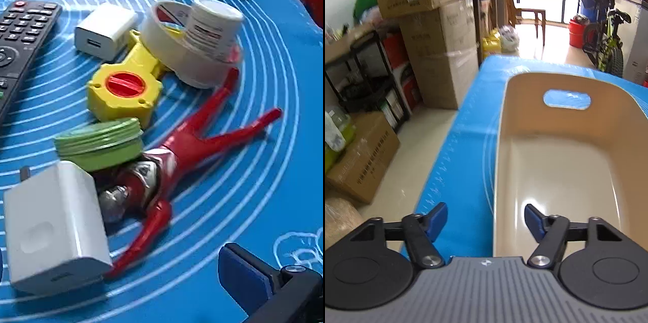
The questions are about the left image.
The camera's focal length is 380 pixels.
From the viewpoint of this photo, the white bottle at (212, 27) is 239 mm away.
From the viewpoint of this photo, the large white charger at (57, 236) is 161 mm away.
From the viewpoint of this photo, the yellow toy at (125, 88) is 241 mm away.
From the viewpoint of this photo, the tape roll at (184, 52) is 251 mm away.
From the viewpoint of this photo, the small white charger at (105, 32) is 279 mm away.
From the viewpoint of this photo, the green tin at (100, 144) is 190 mm away.
